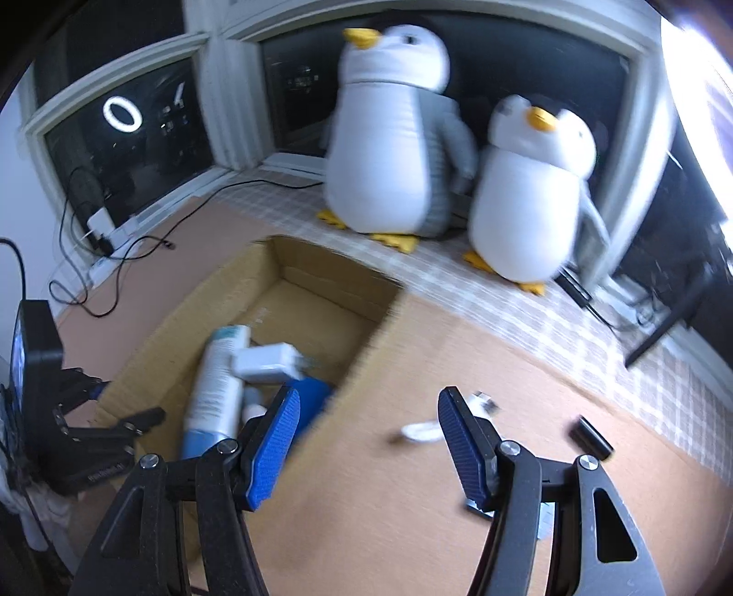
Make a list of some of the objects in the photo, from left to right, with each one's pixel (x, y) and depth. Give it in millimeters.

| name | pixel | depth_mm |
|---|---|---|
| blue object | [195, 443] | 163 |
| white small bottle | [214, 412] | 181 |
| blue object | [267, 461] | 74 |
| white power adapter | [272, 364] | 199 |
| blue object | [314, 393] | 205 |
| cardboard box | [326, 304] | 280 |
| penguin plush toy | [399, 147] | 257 |
| blue object | [469, 462] | 73 |
| penguin plush toy | [532, 190] | 211 |
| black cylinder | [584, 433] | 175 |

